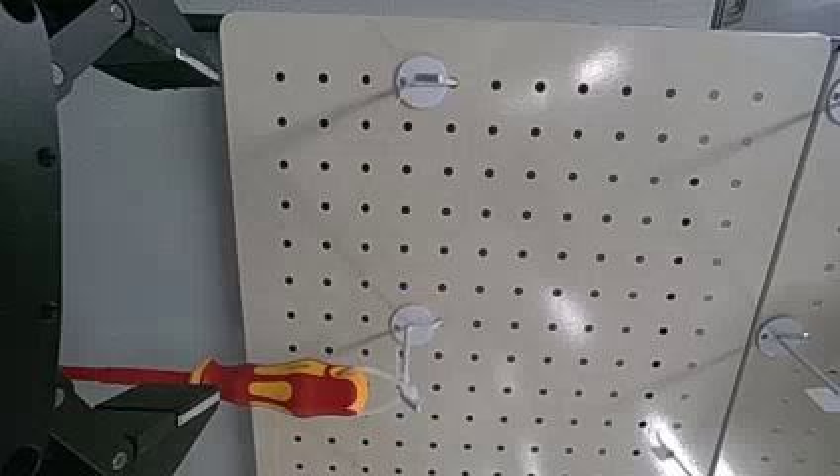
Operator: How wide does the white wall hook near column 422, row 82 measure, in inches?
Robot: Approx. 1.4 inches.
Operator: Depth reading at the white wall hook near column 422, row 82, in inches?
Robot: Approx. 11.2 inches.
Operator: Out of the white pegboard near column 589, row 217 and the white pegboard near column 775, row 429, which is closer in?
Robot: The white pegboard near column 589, row 217.
